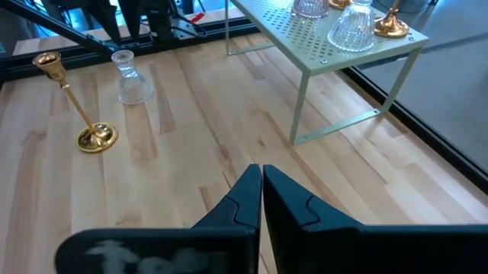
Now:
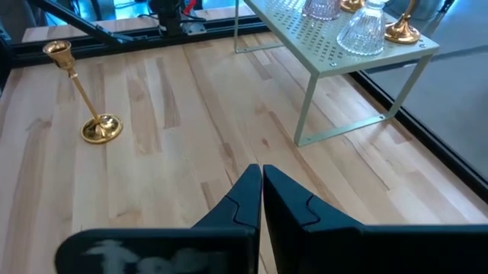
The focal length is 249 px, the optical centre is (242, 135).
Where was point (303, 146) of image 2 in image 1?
[299, 144]
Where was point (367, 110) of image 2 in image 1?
[361, 105]
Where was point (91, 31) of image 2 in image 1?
[82, 41]
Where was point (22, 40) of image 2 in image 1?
[13, 53]
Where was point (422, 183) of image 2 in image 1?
[419, 175]
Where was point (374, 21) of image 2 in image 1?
[362, 17]
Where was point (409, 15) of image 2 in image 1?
[396, 9]
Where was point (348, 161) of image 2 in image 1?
[344, 157]
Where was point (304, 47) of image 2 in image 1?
[294, 46]
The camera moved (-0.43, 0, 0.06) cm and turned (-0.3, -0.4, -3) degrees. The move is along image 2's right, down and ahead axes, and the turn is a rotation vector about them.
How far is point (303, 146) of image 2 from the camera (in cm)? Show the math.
Match in image 1: (299, 144)
Lens distortion: small
Without the rotation = (299, 144) rotated by (0.3, 0.4, 3) degrees = (300, 146)
Shift in x = 300 - 303 = -3 px, too small to triangulate
Depth by eye ≈ 43.7 cm
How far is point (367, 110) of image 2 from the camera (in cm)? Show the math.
Match in image 1: (361, 105)
Lens distortion: small
Without the rotation = (361, 105) rotated by (0.3, 0.4, 3) degrees = (365, 110)
Shift in x = 365 - 367 = -2 px, too small to triangulate
Depth by eye ≈ 50.8 cm
